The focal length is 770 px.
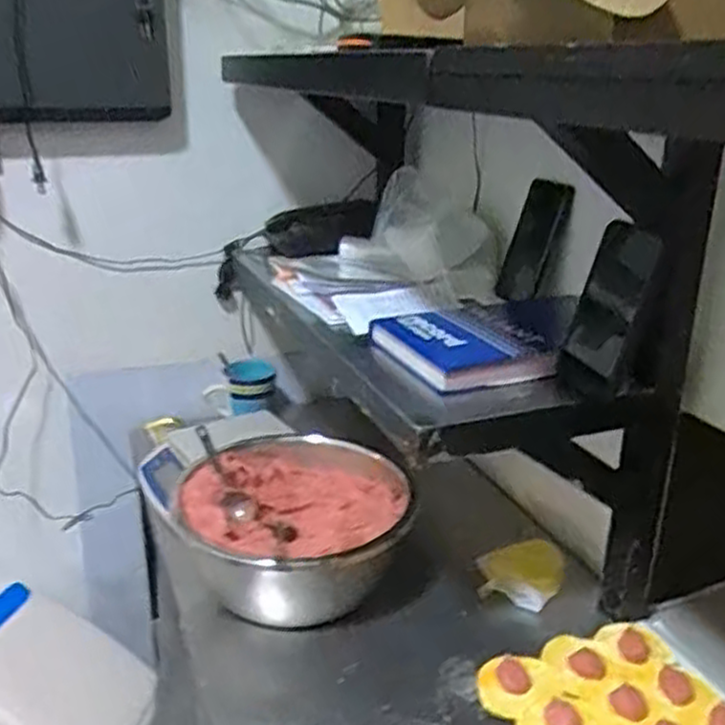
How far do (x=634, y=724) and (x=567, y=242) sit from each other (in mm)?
571

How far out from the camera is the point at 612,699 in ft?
2.52

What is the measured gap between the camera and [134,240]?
1.37 metres

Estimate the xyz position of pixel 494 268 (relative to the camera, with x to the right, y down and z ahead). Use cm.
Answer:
(18.2, -13.1, 106.3)

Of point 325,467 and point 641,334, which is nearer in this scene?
point 641,334

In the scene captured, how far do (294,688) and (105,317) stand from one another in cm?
72.0

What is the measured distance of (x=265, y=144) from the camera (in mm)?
1321

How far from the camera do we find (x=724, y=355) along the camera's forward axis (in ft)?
2.54

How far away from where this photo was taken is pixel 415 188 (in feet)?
3.56

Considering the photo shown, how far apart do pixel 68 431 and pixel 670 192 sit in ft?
3.29

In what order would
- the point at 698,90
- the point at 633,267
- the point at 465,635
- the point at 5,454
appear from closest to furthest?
the point at 698,90 → the point at 633,267 → the point at 465,635 → the point at 5,454

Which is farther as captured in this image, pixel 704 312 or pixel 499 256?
pixel 499 256

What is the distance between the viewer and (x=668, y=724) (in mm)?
740

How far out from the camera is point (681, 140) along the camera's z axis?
0.68 meters

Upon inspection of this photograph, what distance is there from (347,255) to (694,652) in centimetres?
70.3

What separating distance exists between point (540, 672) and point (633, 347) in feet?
1.15

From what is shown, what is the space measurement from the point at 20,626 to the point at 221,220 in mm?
784

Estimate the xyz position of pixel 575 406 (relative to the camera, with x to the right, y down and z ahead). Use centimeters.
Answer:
(20.9, 4.4, 75.1)

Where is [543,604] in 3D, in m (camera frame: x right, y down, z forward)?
(0.211, 0.283, 0.894)

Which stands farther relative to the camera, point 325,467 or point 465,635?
point 325,467

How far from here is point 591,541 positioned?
37.92 inches

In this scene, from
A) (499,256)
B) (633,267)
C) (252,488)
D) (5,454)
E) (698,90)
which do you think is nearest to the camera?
(698,90)

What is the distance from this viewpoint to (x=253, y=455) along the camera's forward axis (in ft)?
3.36
